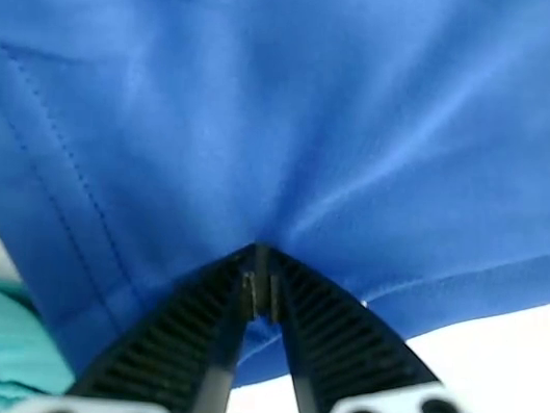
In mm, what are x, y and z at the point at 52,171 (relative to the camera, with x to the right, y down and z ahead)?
(-51, -8, 109)

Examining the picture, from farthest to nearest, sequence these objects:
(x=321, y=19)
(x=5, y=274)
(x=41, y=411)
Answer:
1. (x=5, y=274)
2. (x=321, y=19)
3. (x=41, y=411)

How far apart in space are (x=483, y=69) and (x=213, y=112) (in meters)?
0.062

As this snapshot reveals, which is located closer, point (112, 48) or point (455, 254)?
point (112, 48)

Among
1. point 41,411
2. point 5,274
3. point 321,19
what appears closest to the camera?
point 41,411

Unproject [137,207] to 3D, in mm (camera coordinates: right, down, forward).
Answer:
(-33, 0, 115)

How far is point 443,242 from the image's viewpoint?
0.401ft

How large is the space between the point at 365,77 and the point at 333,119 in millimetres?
12

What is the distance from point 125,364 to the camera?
3.46 inches

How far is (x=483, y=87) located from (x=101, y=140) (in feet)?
0.290

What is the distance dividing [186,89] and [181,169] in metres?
0.019

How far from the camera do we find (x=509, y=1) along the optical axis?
98 mm

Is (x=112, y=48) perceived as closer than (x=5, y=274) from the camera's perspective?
Yes

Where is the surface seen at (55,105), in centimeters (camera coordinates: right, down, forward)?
(-4.8, -2.2, 10.4)

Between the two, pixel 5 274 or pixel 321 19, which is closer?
pixel 321 19

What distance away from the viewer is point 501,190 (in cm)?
11.8

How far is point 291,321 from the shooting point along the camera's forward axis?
0.099 meters

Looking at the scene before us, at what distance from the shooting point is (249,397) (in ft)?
0.469

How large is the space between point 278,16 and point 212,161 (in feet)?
0.117

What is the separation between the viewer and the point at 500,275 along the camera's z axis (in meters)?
0.127

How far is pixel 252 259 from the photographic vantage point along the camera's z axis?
0.120 metres

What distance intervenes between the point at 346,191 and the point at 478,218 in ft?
0.118

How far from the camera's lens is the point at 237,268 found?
11.7cm
